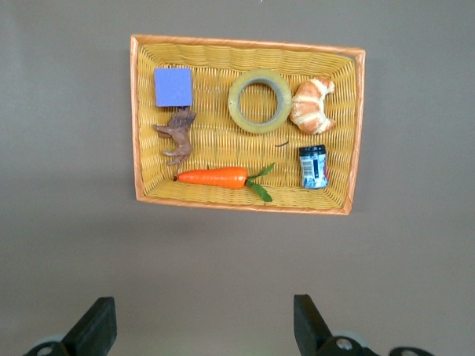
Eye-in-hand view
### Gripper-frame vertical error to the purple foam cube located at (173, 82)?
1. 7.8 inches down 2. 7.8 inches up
2.

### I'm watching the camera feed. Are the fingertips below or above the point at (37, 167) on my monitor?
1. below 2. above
1.

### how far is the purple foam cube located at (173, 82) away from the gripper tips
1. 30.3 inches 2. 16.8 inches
2.

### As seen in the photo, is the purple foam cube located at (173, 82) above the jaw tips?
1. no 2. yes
2.

